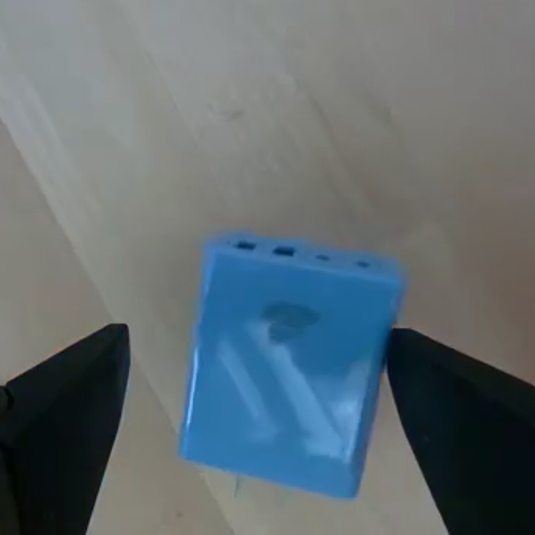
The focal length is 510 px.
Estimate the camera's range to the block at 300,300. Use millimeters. 103mm
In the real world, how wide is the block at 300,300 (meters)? 0.040m
